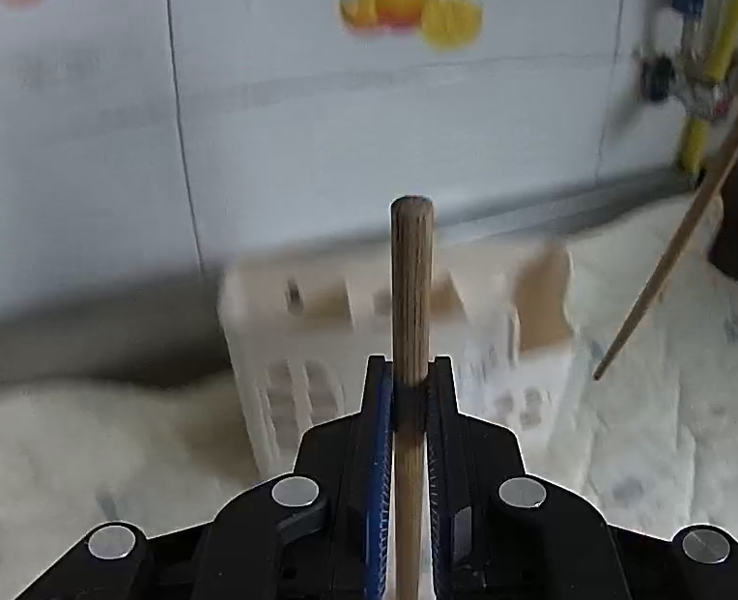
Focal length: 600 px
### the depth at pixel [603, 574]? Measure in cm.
6.5 cm

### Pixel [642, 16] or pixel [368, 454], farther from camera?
pixel [642, 16]

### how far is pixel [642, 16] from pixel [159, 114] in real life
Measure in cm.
37.1 cm

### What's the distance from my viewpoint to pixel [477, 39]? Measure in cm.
36.2 cm

